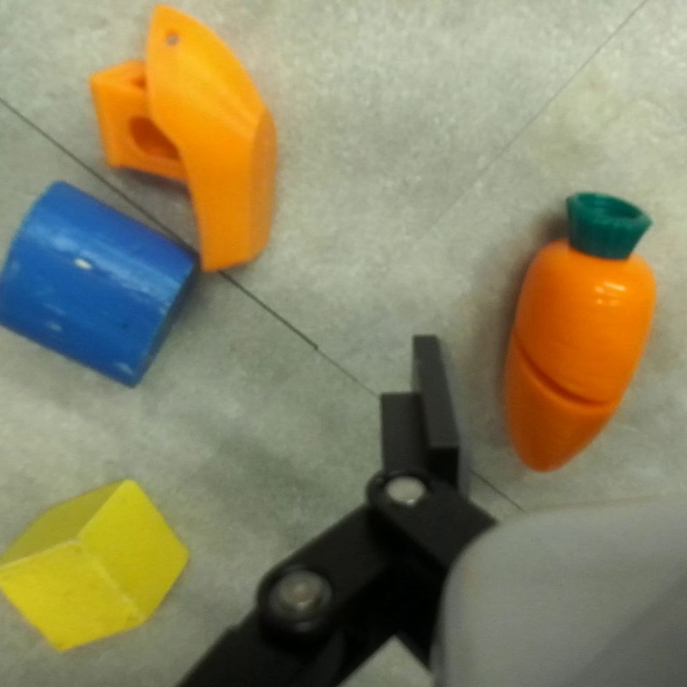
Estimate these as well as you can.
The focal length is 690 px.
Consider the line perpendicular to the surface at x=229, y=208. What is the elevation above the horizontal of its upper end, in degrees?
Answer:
64°.
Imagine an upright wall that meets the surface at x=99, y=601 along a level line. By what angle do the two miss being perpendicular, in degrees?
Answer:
1°.
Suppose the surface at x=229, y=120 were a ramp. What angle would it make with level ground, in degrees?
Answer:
30°.
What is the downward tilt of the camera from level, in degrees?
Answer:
62°.
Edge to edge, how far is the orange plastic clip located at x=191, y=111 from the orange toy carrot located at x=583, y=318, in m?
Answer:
0.068 metres.
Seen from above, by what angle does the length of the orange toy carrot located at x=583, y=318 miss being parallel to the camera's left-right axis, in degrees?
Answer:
82°.
